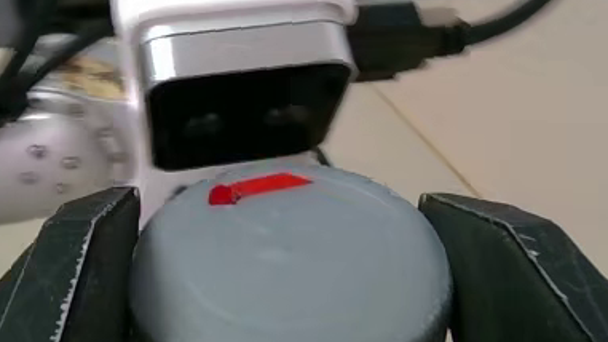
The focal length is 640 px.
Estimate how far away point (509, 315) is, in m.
0.074
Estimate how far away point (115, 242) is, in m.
0.084
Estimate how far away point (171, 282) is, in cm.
8.5
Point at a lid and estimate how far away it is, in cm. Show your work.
Location: (292, 293)
Edges: (131, 292), (449, 306)
Size in the image = √((449 - 131)² + (306 - 292)²) = 318 px
Actual size ≈ 4.2 cm
Depth = focal length × actual size / size in the image = 640 × 4.2 / 318 = 8.5 cm
